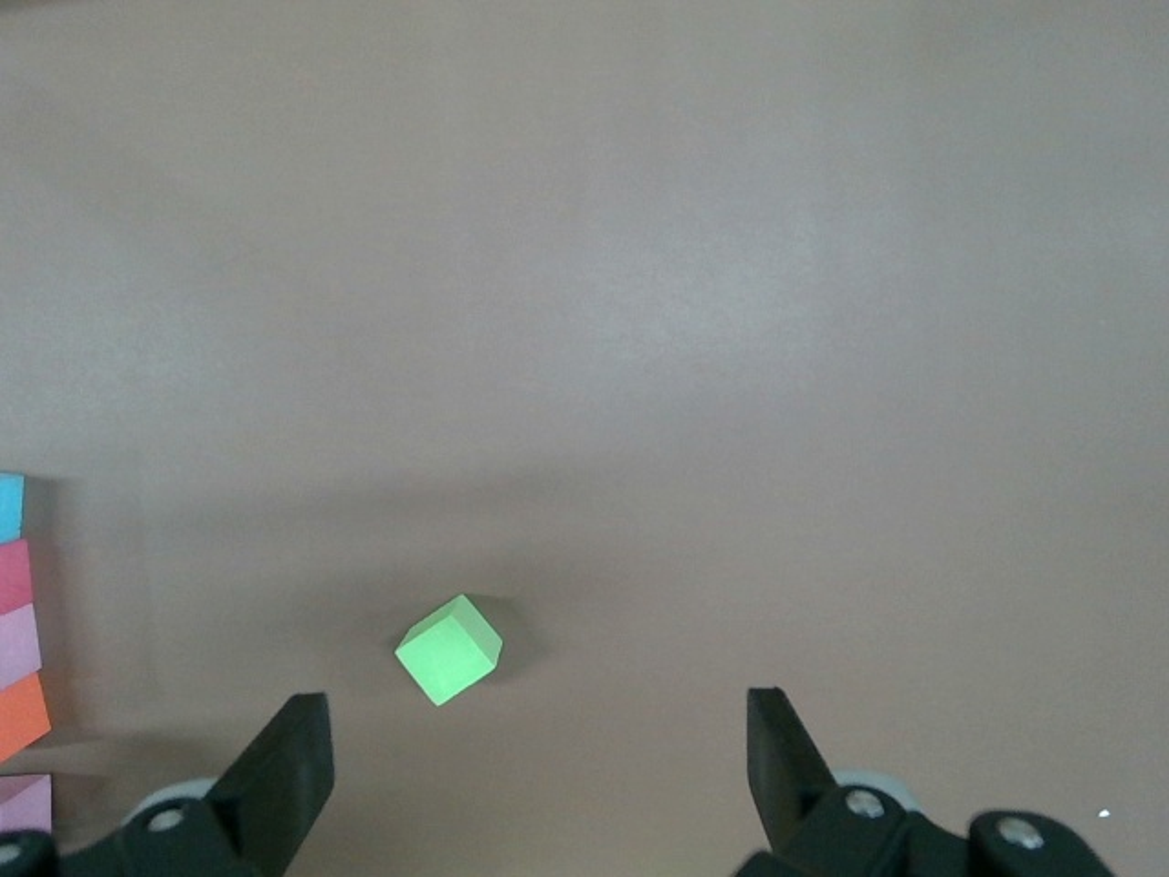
* **required jaw opening for the green cube:** 7 centimetres
* **real distance the green cube seen at <452, 647> to the pink block seen at <30, 803>:** 43 centimetres
